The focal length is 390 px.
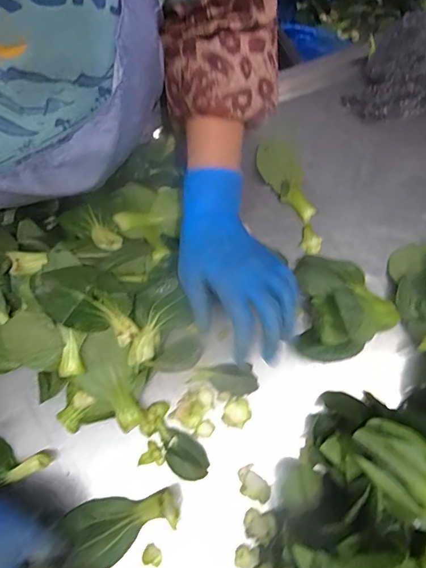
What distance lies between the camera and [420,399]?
1.301ft

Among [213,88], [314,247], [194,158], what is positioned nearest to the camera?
[213,88]

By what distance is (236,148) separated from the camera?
0.38 m

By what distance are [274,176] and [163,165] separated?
13.4 cm

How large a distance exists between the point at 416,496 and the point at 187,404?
0.20 meters

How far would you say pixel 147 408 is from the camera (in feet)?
1.30

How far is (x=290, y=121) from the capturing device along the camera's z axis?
469 mm

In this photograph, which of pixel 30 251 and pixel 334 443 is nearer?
pixel 334 443

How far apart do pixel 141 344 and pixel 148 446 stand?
9.7cm

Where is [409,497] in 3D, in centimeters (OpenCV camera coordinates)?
(14.5, 15.6, 28.6)

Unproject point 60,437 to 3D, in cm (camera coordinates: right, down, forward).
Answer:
(-14.3, 14.4, 39.3)

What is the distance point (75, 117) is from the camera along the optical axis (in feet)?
0.87

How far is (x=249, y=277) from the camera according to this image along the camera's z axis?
0.34 m

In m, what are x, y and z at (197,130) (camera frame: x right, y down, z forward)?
(-0.014, -0.146, 0.359)

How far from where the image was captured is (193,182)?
36.5cm

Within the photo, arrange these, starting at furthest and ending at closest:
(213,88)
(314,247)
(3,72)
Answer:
1. (314,247)
2. (213,88)
3. (3,72)

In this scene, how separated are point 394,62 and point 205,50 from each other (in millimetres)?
280

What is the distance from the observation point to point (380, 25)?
69.9 cm

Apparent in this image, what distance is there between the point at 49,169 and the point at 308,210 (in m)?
0.27

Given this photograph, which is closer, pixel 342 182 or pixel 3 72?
pixel 3 72

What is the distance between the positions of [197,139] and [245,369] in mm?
232

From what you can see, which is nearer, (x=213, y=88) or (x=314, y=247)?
(x=213, y=88)

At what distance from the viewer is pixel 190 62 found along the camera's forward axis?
0.33 metres
